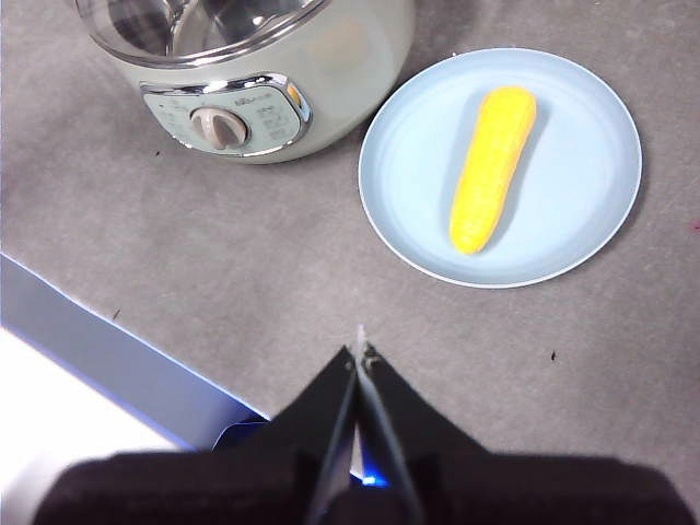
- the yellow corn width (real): 35 mm
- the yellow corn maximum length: 130 mm
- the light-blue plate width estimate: 201 mm
